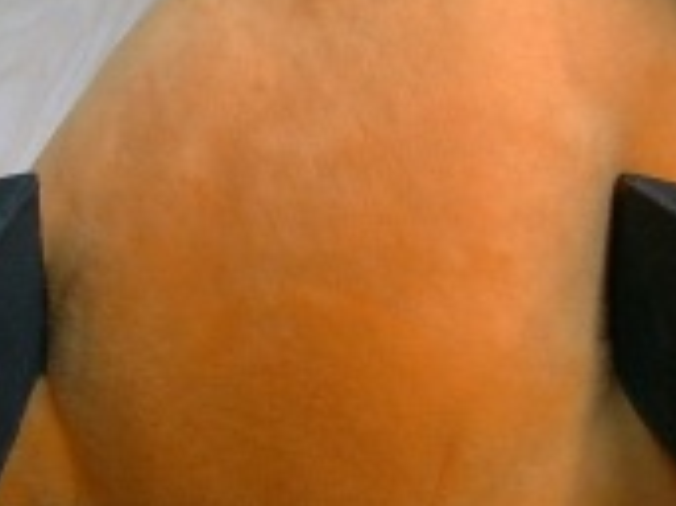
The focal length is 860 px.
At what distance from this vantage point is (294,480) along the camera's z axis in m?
0.086

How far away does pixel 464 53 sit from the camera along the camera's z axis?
0.281ft

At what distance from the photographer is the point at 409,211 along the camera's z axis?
0.085m

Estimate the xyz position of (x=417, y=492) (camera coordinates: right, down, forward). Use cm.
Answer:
(0.7, 2.3, 8.5)

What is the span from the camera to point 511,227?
8.6cm

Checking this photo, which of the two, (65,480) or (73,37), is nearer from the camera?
(65,480)

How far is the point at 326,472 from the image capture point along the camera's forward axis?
85mm

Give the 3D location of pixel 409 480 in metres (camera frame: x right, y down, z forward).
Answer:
(0.007, 0.022, 0.085)

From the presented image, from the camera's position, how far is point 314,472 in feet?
0.280

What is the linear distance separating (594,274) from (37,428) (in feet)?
0.202

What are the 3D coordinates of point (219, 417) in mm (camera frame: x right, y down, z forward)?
(-12, 16, 87)

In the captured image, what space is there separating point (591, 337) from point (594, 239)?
10 millimetres

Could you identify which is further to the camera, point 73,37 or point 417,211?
point 73,37

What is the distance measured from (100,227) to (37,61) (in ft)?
0.454

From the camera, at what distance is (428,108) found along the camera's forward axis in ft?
0.280

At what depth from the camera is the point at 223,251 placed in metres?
0.088

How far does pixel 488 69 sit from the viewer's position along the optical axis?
86mm

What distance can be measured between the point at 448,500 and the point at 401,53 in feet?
0.144

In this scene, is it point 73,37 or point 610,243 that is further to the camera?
point 73,37

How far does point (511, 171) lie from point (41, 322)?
0.170 feet

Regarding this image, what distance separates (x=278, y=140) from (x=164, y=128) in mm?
13
